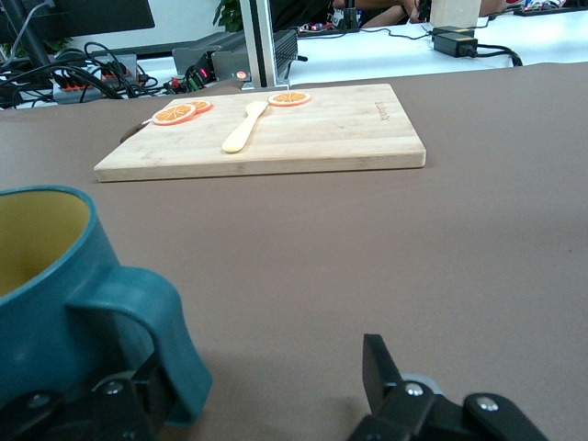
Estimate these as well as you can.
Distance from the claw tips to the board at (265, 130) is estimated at 29.5 cm.
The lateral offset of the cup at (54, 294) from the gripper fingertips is 6.1 cm left.
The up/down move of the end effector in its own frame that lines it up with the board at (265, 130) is 14.8 cm up.
